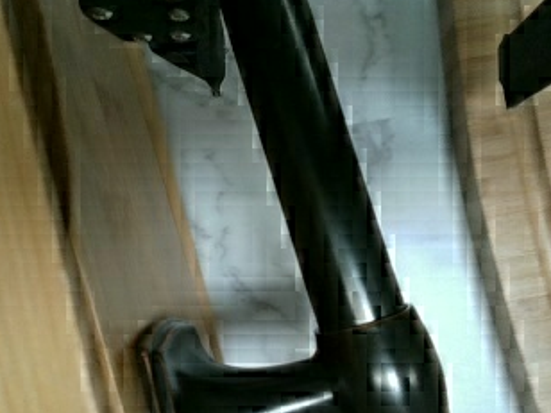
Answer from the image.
(1) Could you check which is nearer to the camera, the spot at (x=61, y=179) or the spot at (x=548, y=313)?
A. the spot at (x=548, y=313)
B. the spot at (x=61, y=179)
Solution: B.
(2) How far apart are the spot at (x=58, y=278) and the spot at (x=52, y=385) in real space, point to point?
Solution: 1.7cm
(3) Compute the norm of the vector from the spot at (x=38, y=340) to the spot at (x=228, y=213).
A. 114.5cm
B. 27.4cm
C. 13.4cm
D. 56.1cm
Solution: C.
(4) How far is the spot at (x=58, y=278) from where the picture was taken?
A. 15.7cm
B. 5.0cm
C. 2.8cm
D. 8.9cm
Solution: D.
